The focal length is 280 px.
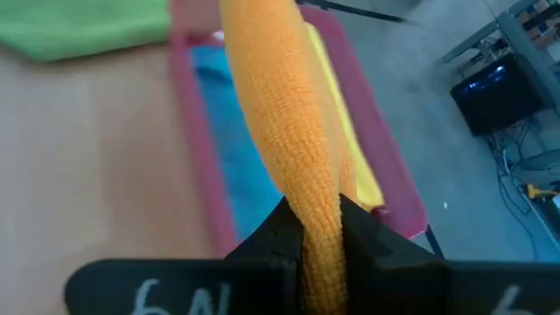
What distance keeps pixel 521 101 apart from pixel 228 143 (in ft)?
8.920

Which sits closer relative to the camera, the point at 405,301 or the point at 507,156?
the point at 405,301

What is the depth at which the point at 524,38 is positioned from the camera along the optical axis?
221.9cm

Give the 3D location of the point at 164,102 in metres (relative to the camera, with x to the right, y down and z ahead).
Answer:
(-0.104, -0.049, 0.256)

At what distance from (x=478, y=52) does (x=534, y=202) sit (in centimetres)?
150.4

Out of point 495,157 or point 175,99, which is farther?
point 495,157

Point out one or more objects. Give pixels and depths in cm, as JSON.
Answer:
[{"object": "blue towel", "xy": [236, 139], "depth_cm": 24.1}]

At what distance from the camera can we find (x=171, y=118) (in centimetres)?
25.4

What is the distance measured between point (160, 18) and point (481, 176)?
255.5 centimetres

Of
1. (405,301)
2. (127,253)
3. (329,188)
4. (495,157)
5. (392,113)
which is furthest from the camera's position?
(495,157)

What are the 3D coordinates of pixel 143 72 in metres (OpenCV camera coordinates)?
(-0.125, -0.077, 0.258)

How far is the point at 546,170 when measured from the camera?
8.068ft

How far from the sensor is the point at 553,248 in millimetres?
2230

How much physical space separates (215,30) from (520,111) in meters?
2.692

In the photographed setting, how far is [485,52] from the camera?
8.493 feet

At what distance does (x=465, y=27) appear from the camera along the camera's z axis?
303.7 centimetres

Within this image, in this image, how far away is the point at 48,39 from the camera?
217 mm

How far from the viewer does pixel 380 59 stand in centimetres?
211.6
